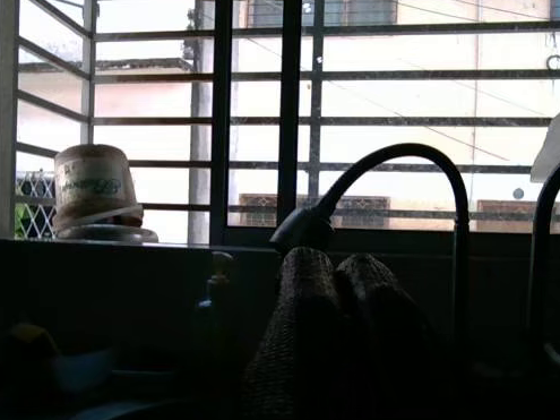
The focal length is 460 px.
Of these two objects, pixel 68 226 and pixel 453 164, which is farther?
pixel 68 226

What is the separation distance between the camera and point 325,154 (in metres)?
0.825

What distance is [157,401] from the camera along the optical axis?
552 mm

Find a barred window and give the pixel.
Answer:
(317, 100)

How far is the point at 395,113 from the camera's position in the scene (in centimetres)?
80.9

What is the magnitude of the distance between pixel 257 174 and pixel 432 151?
32.9 centimetres

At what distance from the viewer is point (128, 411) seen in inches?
20.58

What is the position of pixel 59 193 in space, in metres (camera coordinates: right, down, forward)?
(-0.433, -0.033, 0.914)

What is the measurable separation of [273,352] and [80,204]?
36.29 inches

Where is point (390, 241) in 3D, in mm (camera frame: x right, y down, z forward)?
(160, 46, 658)

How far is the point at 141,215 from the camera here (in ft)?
3.197

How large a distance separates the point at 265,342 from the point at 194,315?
0.537 meters

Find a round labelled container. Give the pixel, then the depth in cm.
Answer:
(94, 194), 91.3 cm

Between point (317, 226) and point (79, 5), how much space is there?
3.029 feet

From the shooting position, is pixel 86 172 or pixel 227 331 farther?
pixel 86 172

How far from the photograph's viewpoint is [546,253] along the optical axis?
1.540ft

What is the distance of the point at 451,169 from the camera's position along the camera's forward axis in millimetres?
485

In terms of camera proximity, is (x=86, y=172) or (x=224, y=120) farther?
(x=86, y=172)

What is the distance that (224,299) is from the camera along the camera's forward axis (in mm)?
578
